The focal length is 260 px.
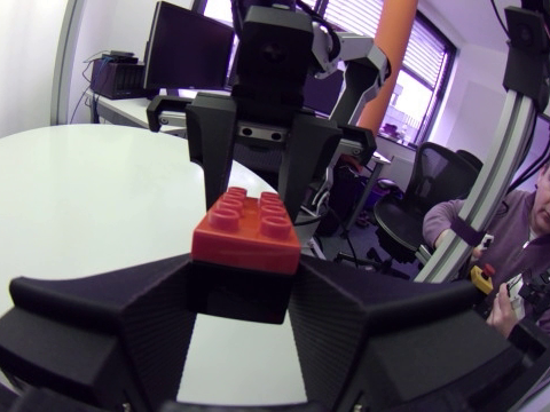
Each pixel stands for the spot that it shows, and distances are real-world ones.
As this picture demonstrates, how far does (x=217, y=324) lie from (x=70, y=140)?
69.7 centimetres

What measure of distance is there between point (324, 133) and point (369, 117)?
8.184 ft

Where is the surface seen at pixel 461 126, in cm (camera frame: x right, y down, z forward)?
(280.5, -107.7, 299.5)

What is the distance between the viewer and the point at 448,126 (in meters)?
3.173

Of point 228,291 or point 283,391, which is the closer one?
point 228,291

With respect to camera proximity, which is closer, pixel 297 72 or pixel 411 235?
pixel 297 72

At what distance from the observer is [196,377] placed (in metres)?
0.252

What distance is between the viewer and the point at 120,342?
0.118ft

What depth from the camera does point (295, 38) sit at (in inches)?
5.10

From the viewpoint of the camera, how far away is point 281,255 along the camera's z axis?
7.8cm

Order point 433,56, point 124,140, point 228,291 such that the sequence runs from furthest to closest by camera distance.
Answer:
point 433,56, point 124,140, point 228,291

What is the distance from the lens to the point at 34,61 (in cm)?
64.1

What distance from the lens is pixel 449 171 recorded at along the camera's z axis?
145.5 cm

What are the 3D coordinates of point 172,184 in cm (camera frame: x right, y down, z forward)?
(-24.8, -5.0, 59.8)

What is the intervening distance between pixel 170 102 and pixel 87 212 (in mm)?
380

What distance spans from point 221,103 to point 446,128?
420.7 cm

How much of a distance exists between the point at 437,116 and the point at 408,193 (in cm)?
265.5

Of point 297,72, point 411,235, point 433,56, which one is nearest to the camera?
point 297,72

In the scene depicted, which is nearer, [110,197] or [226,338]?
[226,338]

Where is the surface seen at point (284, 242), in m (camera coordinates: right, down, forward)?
(0.003, 0.011, 0.079)

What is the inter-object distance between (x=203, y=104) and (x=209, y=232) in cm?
9.7

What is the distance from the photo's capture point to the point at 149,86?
0.987 meters

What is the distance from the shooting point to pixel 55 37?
713 millimetres
